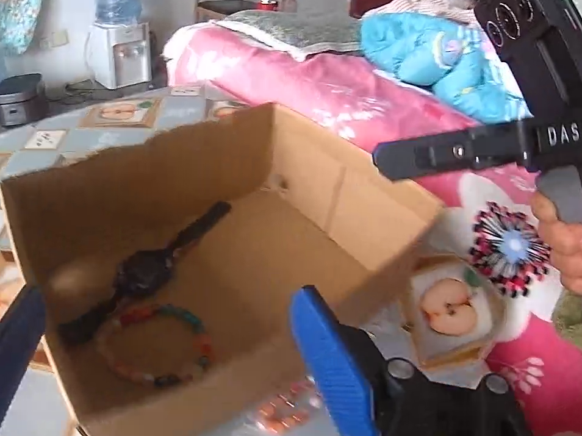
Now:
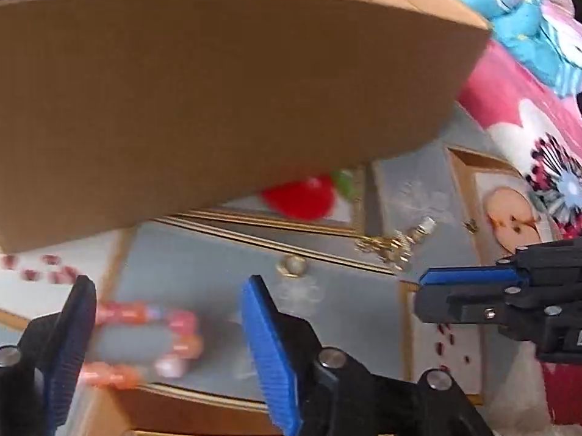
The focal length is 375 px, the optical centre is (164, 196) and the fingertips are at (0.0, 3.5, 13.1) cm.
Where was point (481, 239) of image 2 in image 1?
[417, 334]
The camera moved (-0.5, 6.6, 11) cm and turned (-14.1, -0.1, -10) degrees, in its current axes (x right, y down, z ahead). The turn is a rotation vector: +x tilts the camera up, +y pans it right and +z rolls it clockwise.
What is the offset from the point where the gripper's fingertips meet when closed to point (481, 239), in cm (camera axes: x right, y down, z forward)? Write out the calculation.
Match in image 1: (417, 334)
Lens distortion: too large to triangulate
Depth ≈ 19.1 cm
Right of the camera ≈ 22.1 cm
Down from the camera ≈ 3.0 cm
Offset = (right, down, depth) - fingertips = (22.1, 3.0, 19.1) - (0.0, 3.5, 13.1) = (22.1, -0.5, 6.0) cm
Between the fingers? no
